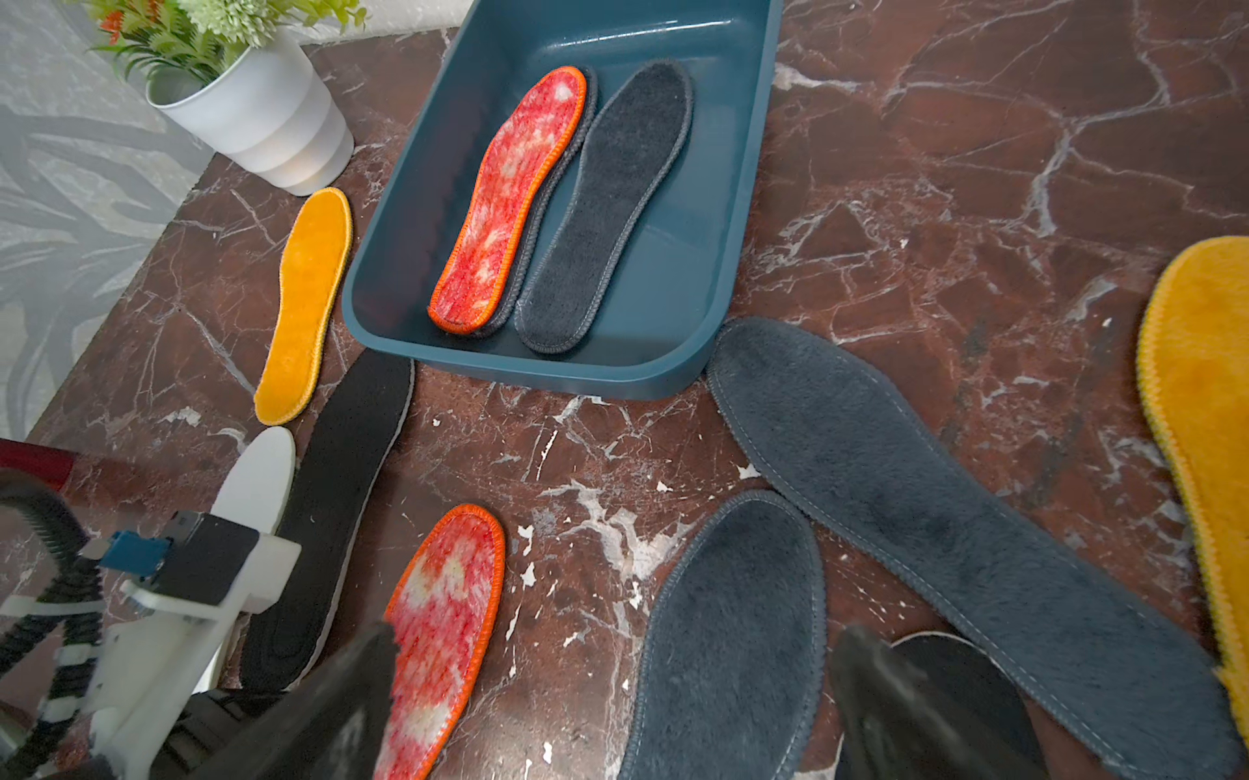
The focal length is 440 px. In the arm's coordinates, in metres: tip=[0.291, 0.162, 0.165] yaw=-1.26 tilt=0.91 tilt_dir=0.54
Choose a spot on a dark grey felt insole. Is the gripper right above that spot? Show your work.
Dark grey felt insole: pixel (734, 641)
Going straight down, the gripper lands at: (693, 620)
Error right in the image ≈ 0.020 m
Error up in the image ≈ -0.007 m
Image right, in the arm's axes = (cos(yaw), sin(yaw)) = (cos(-1.26), sin(-1.26)) = (0.306, -0.952)
Image up, in the arm's axes = (-sin(yaw), cos(yaw)) = (0.952, 0.306)
Move = error right · image right + error up · image up = 0.020 · (0.306, -0.952) + (-0.007) · (0.952, 0.306) = (-0.001, -0.021) m
New position = tip + move = (0.291, 0.162) + (-0.001, -0.021) = (0.290, 0.141) m
Length of the move = √((-0.001)² + (-0.021)²) = 0.021 m
Lined up (within 0.02 m)? 0.021 ≥ 0.02, so no
